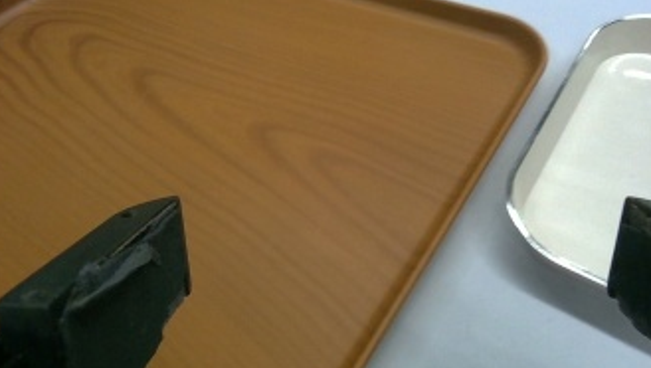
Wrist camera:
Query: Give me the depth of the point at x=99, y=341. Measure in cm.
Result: 6.3
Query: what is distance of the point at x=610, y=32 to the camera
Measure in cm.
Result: 19.9
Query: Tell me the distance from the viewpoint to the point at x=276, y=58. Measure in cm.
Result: 25.4
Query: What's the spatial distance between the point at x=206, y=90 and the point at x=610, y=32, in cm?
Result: 21.3
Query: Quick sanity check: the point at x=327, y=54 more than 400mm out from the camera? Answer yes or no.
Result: no
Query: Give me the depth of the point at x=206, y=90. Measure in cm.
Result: 24.9
